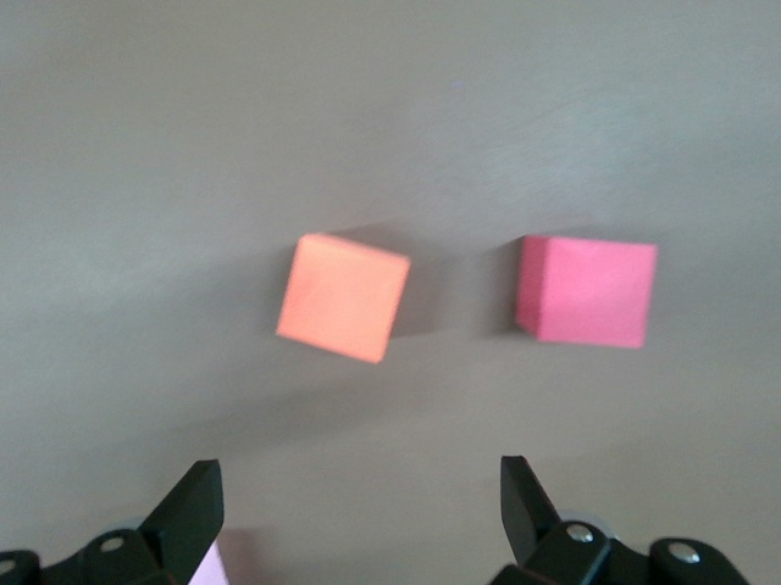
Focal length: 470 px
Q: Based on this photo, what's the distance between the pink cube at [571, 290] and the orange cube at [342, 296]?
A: 5.1 inches.
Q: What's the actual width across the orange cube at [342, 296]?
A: 2.5 inches.
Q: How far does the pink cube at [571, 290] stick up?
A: 2.3 inches.
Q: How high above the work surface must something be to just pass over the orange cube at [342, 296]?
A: 2.3 inches.
